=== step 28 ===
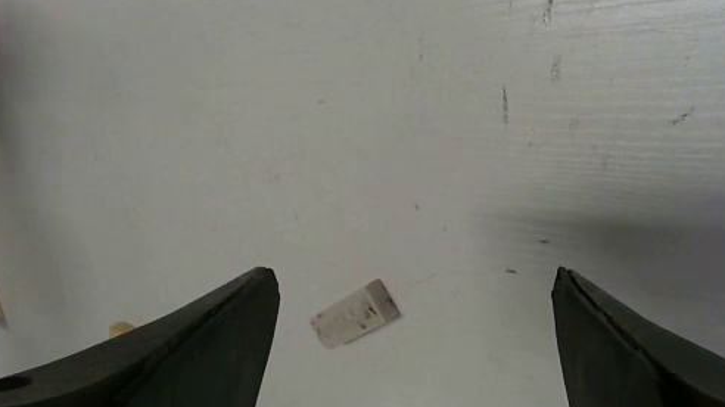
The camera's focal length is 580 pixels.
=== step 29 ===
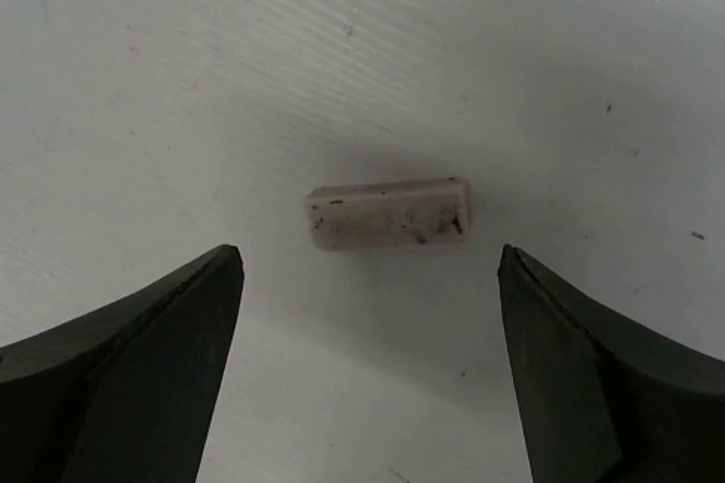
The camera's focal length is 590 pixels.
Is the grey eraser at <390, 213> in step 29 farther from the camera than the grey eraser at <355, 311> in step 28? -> nope
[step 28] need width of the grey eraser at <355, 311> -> 2.2 cm
